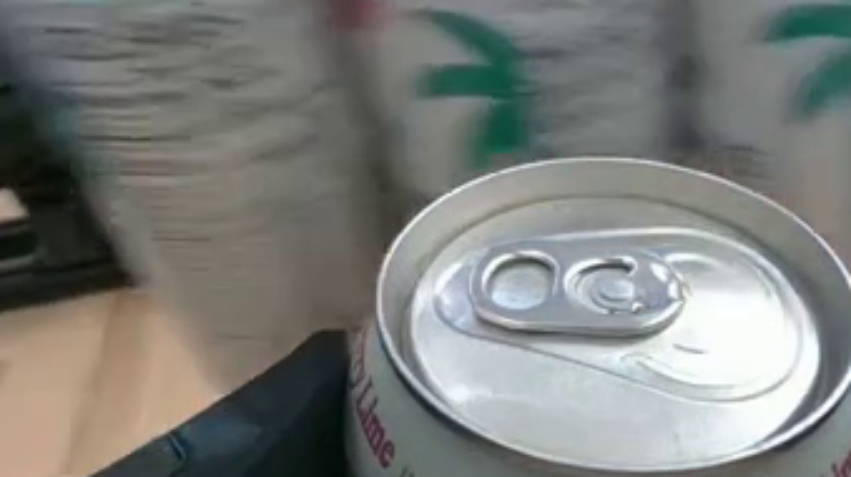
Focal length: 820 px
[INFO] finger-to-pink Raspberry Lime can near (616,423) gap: 1.2 in
